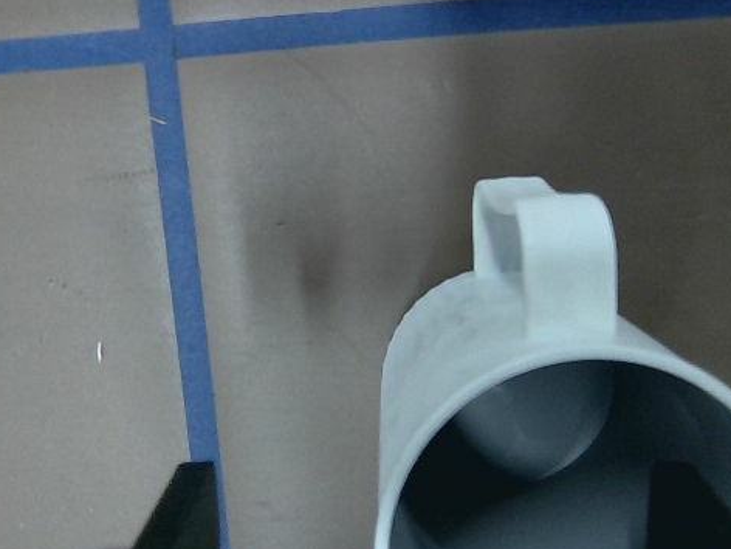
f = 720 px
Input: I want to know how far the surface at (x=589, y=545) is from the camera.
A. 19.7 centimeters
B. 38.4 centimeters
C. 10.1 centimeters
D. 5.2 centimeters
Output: A.
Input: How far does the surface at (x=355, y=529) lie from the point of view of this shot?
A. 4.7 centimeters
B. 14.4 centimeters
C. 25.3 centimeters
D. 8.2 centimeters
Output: C.
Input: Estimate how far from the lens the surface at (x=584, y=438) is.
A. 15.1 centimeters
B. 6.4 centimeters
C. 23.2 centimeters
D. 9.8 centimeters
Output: C.
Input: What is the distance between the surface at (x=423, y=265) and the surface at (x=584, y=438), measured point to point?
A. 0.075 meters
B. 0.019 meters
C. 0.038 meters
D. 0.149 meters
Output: A.
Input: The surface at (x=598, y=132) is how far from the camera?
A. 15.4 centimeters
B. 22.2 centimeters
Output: B.
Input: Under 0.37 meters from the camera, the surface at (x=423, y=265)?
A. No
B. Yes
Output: B.
